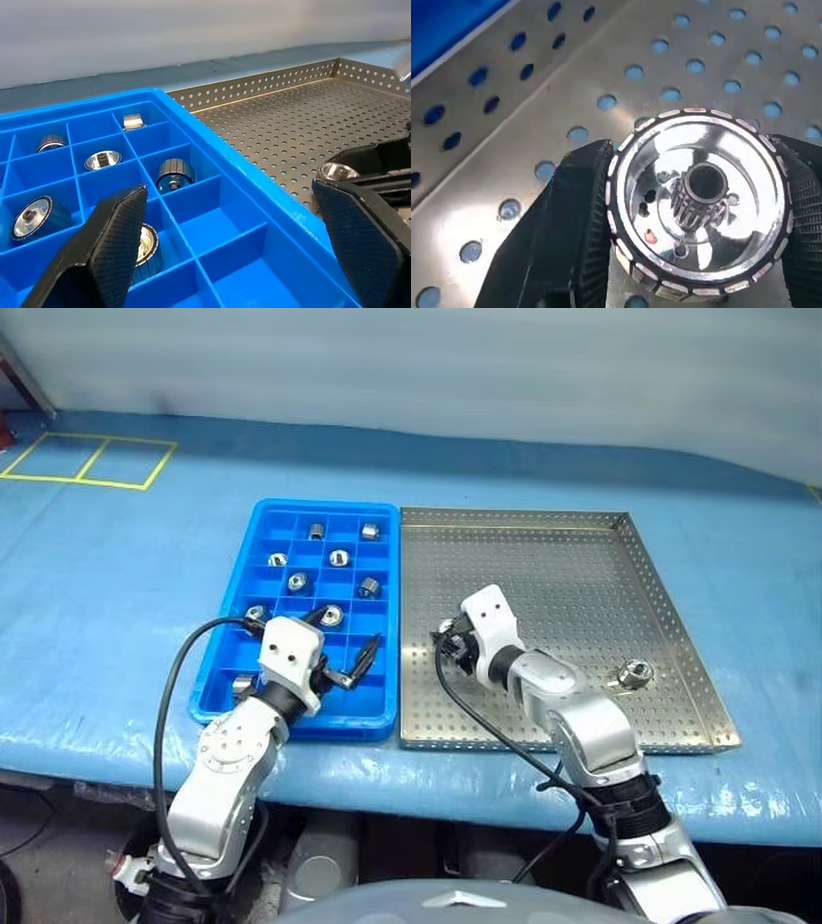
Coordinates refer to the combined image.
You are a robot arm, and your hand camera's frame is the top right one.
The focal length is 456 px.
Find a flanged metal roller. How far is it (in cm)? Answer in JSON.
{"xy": [696, 203], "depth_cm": 8.2}
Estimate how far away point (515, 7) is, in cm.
13.3
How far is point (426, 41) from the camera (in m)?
0.115
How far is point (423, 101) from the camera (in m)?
0.121
